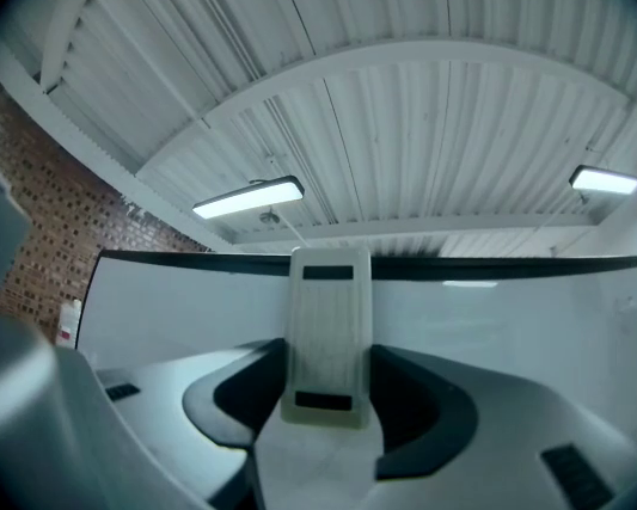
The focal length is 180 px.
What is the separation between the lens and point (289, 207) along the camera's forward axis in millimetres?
2114

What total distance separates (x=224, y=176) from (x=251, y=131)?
27.54 inches

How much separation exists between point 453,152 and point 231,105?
1639mm

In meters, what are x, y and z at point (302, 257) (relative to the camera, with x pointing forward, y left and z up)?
(0.110, 0.010, -0.001)

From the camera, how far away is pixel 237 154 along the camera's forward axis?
144.1cm

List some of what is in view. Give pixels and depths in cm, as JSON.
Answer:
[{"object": "eraser", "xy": [331, 303], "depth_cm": 10.0}]

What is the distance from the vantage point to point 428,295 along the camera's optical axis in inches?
5.04

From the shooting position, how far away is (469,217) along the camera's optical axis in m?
1.751

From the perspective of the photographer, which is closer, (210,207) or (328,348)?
(328,348)

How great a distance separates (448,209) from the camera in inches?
68.33

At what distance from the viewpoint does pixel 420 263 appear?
0.444 ft

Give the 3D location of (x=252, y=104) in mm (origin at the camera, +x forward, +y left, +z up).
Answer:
(853, 402, 890)

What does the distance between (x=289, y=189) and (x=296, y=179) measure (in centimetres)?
8.2

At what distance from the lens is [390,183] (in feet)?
5.109

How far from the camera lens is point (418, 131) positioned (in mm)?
1035

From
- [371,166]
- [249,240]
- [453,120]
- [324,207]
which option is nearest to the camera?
[453,120]

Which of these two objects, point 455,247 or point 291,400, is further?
point 455,247

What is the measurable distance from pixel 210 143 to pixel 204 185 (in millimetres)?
674
